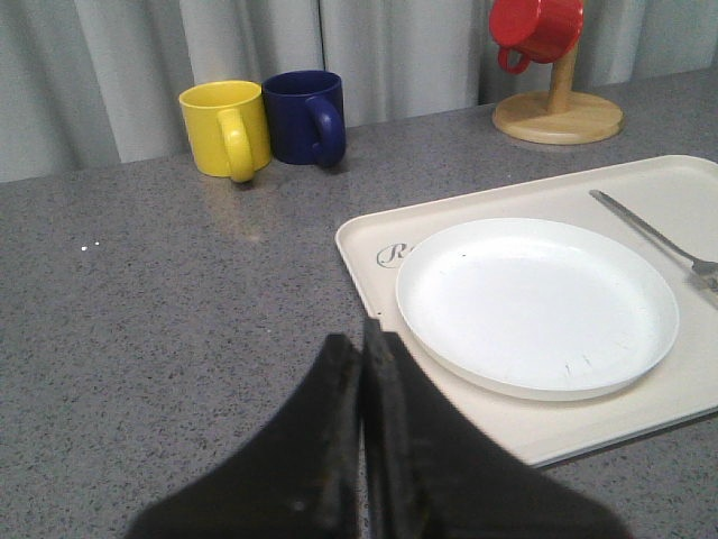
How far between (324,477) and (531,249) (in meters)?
0.410

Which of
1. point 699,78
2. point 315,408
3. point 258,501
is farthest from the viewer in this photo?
point 699,78

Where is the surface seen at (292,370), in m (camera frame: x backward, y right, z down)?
(-0.362, -0.045, 0.082)

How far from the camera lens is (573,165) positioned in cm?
57.4

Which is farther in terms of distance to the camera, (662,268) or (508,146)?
(508,146)

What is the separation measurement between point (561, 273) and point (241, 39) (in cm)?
44.7

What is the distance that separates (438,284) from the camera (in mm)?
424

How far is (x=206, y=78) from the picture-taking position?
63.4cm

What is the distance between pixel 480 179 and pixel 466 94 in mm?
203

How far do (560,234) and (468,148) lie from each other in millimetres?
206

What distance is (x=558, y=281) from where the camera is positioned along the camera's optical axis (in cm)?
41.7

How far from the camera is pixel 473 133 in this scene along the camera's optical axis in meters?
0.662

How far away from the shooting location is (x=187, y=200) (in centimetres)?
56.6

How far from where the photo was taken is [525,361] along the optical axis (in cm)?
35.3

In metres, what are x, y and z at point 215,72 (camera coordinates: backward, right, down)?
(-0.633, -0.165, -0.197)

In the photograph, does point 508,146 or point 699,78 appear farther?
point 699,78

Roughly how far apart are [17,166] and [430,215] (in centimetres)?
47.5

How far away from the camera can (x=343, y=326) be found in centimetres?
39.5

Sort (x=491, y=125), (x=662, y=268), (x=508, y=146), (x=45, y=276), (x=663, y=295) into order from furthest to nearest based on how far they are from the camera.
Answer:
(x=491, y=125) > (x=508, y=146) > (x=45, y=276) > (x=662, y=268) > (x=663, y=295)

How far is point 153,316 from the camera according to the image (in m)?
0.417

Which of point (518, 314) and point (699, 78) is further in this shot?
point (699, 78)

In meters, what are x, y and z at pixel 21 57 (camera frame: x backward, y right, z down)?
(-0.588, -0.359, -0.198)

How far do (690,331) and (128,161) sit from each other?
59.1 centimetres
